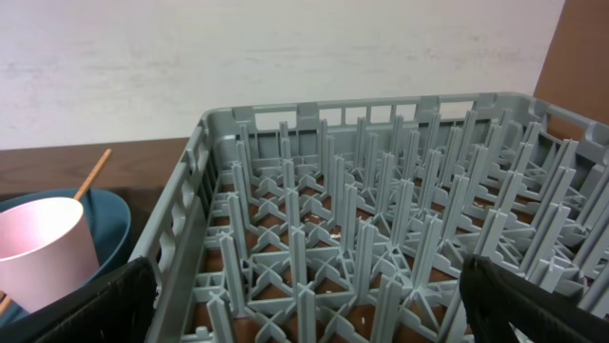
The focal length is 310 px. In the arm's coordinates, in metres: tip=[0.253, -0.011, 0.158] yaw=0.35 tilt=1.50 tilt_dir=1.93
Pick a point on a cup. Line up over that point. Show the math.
Cup: pixel (49, 263)
Where the gripper would land: below the image
Gap right in the image ~ -0.196 m
Gap up in the image ~ 0.100 m
Image right, in the arm's axes = (cos(yaw), sin(yaw)) = (cos(0.35), sin(0.35)) = (0.939, 0.343)
Image up, in the arm's axes = (-sin(yaw), cos(yaw)) = (-0.343, 0.939)
Move = gap right * image right + gap up * image up = -0.196 * (0.939, 0.343) + 0.100 * (-0.343, 0.939) = (-0.218, 0.027) m
Goal = tip + move = (0.253, -0.011) + (-0.218, 0.027) = (0.035, 0.016) m
Length of the move = sqrt((-0.218)**2 + 0.027**2) = 0.220 m
Lined up to begin with (within 0.02 m)? 0.220 >= 0.02, so no
